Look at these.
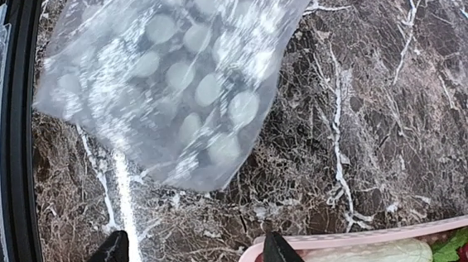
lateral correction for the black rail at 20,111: Left.
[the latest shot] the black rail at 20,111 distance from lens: 319 mm.
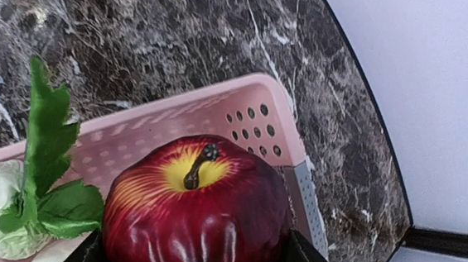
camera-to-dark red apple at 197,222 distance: 73 mm.
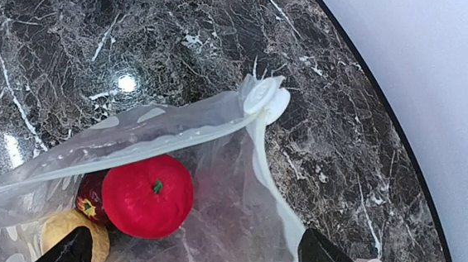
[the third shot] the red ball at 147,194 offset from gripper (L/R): Left 36 mm.
